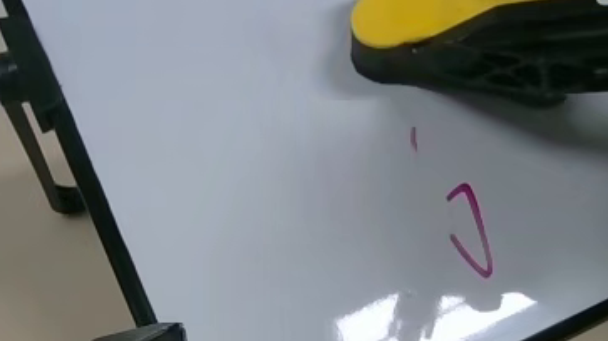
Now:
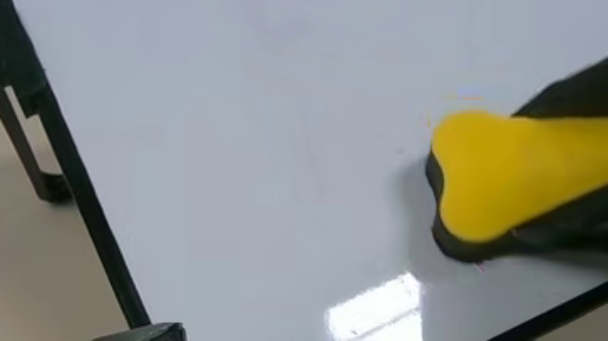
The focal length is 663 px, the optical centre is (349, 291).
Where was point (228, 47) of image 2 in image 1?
[240, 63]
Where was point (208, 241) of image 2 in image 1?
[220, 254]
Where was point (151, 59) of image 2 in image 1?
[165, 75]
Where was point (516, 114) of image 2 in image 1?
moved
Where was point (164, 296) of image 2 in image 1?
[177, 308]
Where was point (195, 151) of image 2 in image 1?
[207, 165]
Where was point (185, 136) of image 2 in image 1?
[197, 150]
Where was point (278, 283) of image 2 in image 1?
[288, 295]
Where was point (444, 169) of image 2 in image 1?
moved
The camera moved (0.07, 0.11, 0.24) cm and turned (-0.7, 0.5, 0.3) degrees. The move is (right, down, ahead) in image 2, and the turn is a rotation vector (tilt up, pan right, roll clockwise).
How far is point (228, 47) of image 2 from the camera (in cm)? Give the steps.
In image 1: (240, 63)
Lens distortion: small
Without the rotation = (240, 63) rotated by (0.7, -0.5, -0.3) degrees = (232, 54)
Disparity in y = 54 - 47 = 7 px, too small to triangulate
Depth ≈ 18.9 cm
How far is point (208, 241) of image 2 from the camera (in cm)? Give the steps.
In image 1: (220, 254)
Lens distortion: small
Without the rotation = (220, 254) rotated by (0.7, -0.5, -0.3) degrees = (214, 246)
Disparity in x = 214 - 208 = 6 px, too small to triangulate
Depth ≈ 17.0 cm
